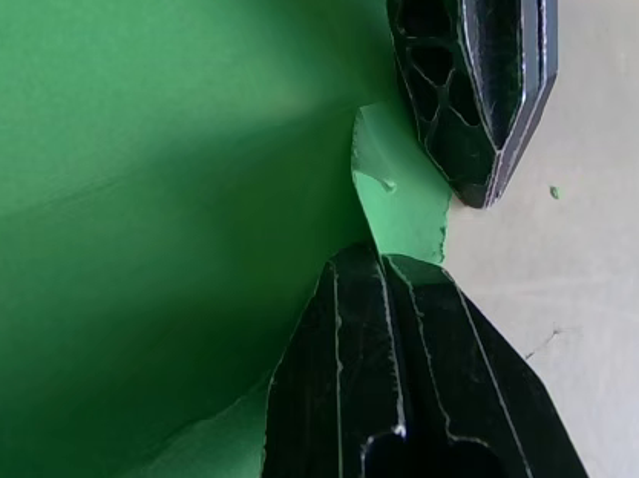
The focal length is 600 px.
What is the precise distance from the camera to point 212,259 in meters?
0.092

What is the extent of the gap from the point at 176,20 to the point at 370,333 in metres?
0.061

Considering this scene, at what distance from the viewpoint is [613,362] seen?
0.143 metres

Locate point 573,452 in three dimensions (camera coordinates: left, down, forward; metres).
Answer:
(-0.026, 0.022, 0.062)

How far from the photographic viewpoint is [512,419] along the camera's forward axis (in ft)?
0.209

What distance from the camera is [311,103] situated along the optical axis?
0.355ft

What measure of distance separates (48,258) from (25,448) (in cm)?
2.3

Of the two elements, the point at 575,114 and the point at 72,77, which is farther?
the point at 575,114

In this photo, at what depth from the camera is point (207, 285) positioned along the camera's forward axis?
91mm

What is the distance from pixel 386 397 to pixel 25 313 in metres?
0.047

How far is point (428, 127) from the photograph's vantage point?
0.115 m

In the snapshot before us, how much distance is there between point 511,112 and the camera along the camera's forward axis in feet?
0.343

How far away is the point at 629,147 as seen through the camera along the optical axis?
17.1 cm

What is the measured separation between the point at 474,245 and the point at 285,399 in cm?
7.1

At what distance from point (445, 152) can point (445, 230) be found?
0.016 m

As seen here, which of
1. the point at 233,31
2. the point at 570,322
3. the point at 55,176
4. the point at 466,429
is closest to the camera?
the point at 466,429

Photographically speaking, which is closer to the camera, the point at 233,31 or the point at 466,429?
the point at 466,429

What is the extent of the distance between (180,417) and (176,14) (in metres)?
0.063

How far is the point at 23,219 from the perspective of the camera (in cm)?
8.0

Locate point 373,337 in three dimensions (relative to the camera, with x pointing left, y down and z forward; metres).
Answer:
(-0.006, 0.012, 0.072)

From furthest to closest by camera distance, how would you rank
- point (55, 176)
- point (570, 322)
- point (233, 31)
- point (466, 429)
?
point (570, 322)
point (233, 31)
point (55, 176)
point (466, 429)

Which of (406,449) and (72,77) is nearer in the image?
(406,449)

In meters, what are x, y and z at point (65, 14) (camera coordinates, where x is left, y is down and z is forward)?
(0.038, -0.034, 0.088)
